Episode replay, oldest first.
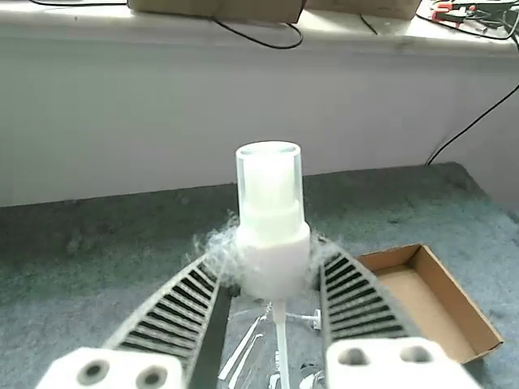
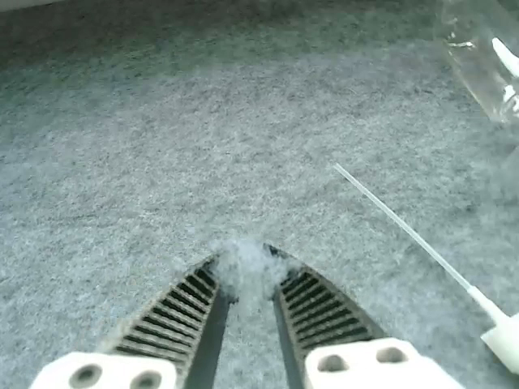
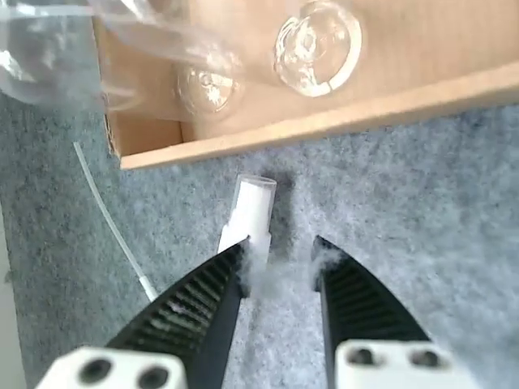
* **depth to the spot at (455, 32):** 5.1 inches
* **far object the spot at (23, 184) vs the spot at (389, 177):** the spot at (23, 184)
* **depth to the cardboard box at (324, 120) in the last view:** 4.6 inches
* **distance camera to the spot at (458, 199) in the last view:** 5.3 inches
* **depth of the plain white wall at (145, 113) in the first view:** 19.1 inches
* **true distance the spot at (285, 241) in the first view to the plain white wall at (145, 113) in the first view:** 16.7 inches
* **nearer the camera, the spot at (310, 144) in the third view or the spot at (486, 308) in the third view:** the spot at (486, 308) in the third view
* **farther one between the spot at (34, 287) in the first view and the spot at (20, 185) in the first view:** the spot at (20, 185) in the first view
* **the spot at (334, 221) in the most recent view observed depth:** 6.3 inches
